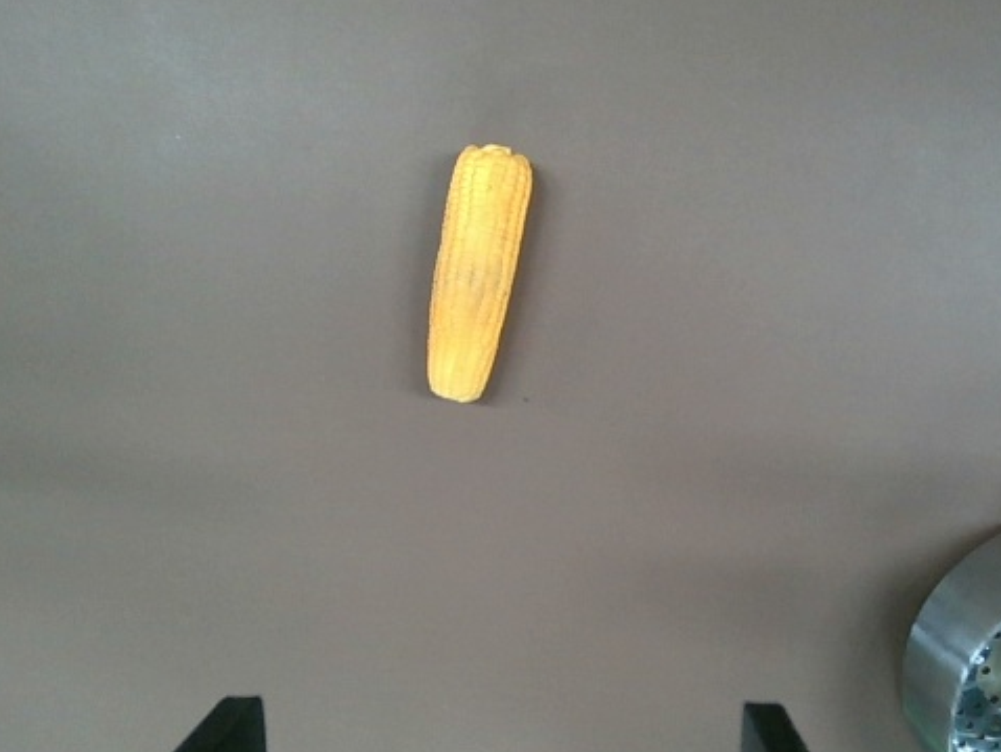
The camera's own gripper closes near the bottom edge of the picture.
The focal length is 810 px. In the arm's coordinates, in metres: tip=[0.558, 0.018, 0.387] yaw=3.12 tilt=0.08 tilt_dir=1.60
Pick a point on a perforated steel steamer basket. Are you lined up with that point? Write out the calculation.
Perforated steel steamer basket: at (979, 642)
Spot straight below the gripper: (539, 404)
Gap right in the image ≈ 0.274 m
Gap up in the image ≈ -0.144 m
Image right, in the arm's axes = (cos(yaw), sin(yaw)) = (cos(3.12), sin(3.12)) = (-1.000, 0.022)
Image up, in the arm's axes = (-sin(yaw), cos(yaw)) = (-0.022, -1.000)
Move = gap right × image right + gap up × image up = 0.274 × (-1.000, 0.022) + (-0.144) × (-0.022, -1.000) = (-0.271, 0.150) m
Target = tip + move = (0.558, 0.018) + (-0.271, 0.150) = (0.287, 0.168) m
Length of the move = √((-0.271)² + 0.150²) = 0.310 m
Lined up (within 0.02 m)? 0.310 ≥ 0.02, so no
